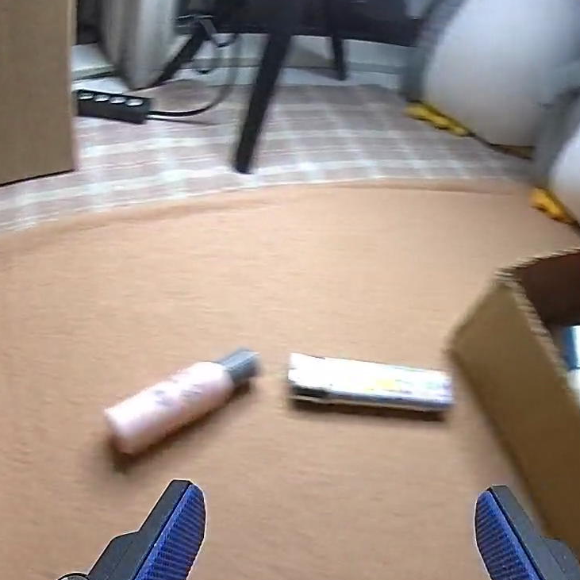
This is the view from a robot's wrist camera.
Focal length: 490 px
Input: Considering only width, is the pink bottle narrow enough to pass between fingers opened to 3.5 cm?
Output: yes
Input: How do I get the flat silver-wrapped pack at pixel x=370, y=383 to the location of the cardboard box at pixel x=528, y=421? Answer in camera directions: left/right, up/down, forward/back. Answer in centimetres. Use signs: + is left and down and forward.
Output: [-7.8, +1.9, -1.0]
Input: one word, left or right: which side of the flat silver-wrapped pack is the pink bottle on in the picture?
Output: left
